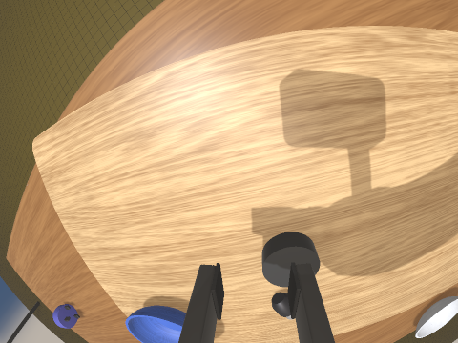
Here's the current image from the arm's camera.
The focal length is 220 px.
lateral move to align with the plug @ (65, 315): Left by 304 millimeters
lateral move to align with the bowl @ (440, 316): Right by 305 millimeters
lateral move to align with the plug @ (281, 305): Right by 23 millimeters
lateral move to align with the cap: Right by 22 millimeters
